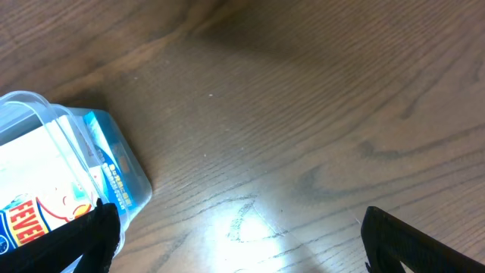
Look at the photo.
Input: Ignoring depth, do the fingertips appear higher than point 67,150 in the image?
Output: no
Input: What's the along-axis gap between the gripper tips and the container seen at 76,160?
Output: 10.5 cm
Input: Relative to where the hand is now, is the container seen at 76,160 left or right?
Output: left
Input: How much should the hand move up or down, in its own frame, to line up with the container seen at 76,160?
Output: down by 3.3 cm
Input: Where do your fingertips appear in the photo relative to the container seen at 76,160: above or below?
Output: below
